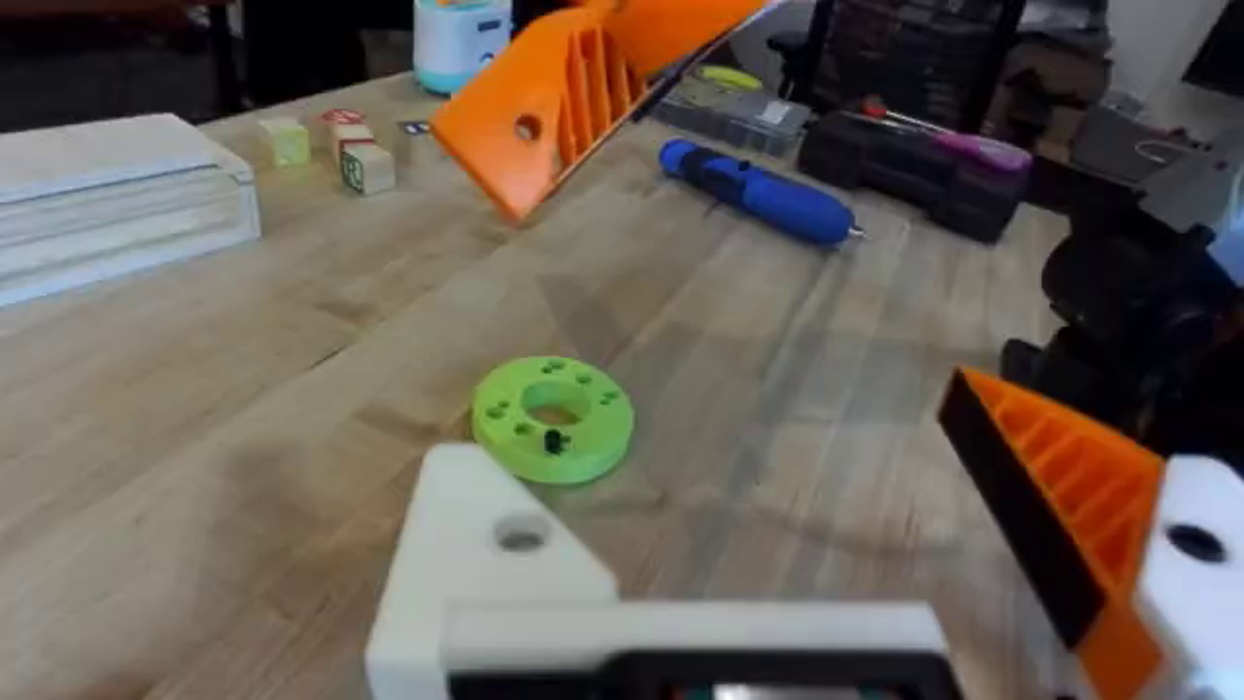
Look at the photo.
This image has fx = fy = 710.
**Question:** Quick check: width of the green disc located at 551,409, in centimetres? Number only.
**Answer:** 8.6

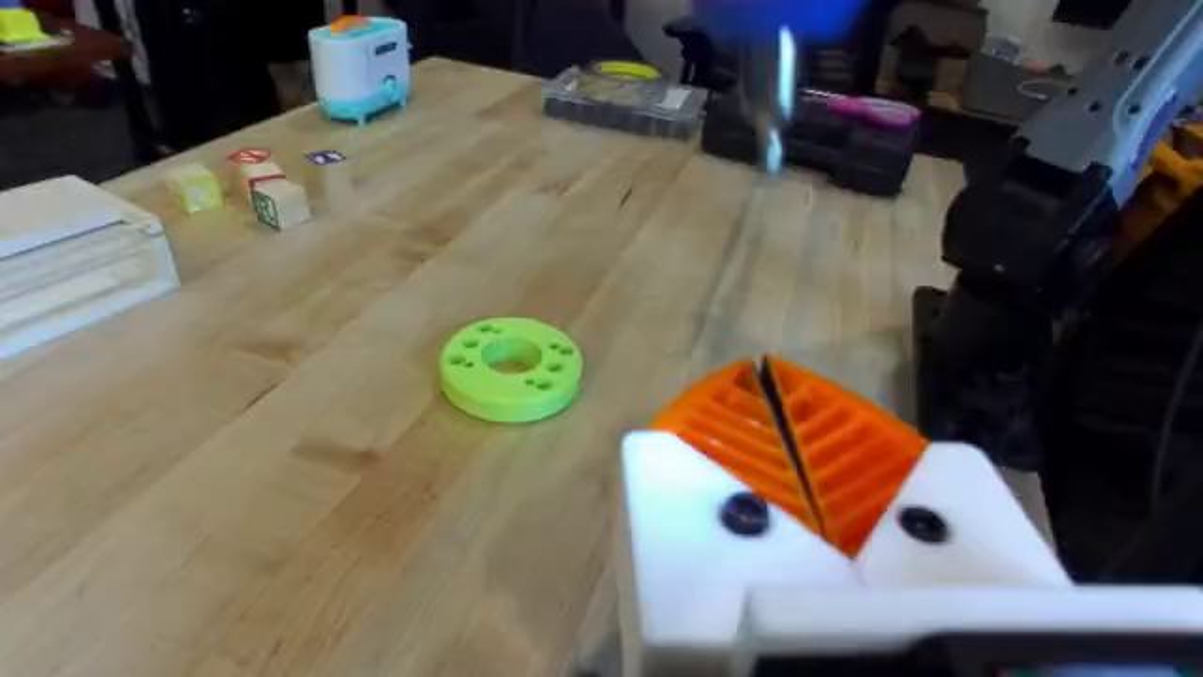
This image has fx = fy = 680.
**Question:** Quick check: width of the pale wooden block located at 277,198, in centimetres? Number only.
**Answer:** 4.1

